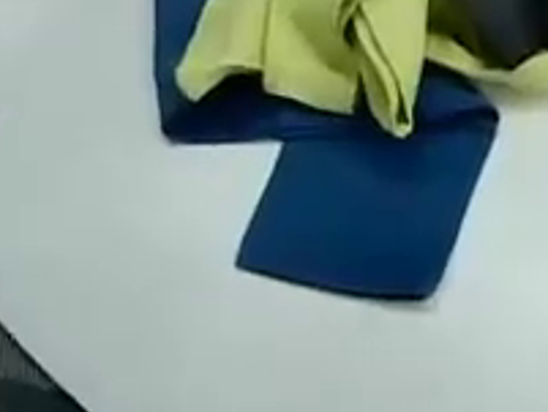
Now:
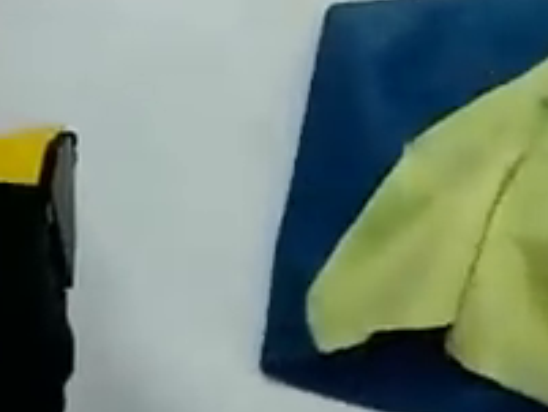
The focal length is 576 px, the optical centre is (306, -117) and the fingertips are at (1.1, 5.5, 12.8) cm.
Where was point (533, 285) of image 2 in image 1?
[305, 41]
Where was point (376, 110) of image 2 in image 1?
out of view
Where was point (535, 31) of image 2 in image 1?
out of view
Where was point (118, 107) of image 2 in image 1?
[30, 47]
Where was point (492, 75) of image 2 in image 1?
out of view
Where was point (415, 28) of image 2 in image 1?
out of view
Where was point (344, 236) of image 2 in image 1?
[190, 42]
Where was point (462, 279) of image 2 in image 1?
[259, 41]
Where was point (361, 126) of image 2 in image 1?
out of view
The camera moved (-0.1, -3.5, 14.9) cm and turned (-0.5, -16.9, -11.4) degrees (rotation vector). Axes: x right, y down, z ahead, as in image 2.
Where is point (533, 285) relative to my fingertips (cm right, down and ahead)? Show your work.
Match in image 1: (305, 41)
Lens distortion: too large to triangulate
Depth ≈ 13.6 cm
Right of the camera ≈ 7.0 cm
Down from the camera ≈ 12.4 cm
From the fingertips = (right, down, depth) - fingertips = (7.0, 12.4, 13.6) - (1.1, 5.5, 12.8) = (5.9, 6.9, 0.8) cm
Between the fingers? no
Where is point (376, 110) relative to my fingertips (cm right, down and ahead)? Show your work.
Match in image 1: out of view, so can't triangulate
Depth ≈ 20.6 cm
Right of the camera ≈ 2.7 cm
Down from the camera ≈ 8.6 cm
From the fingertips = (right, down, depth) - fingertips = (2.7, 8.6, 20.6) - (1.1, 5.5, 12.8) = (1.6, 3.1, 7.8) cm
Between the fingers? no
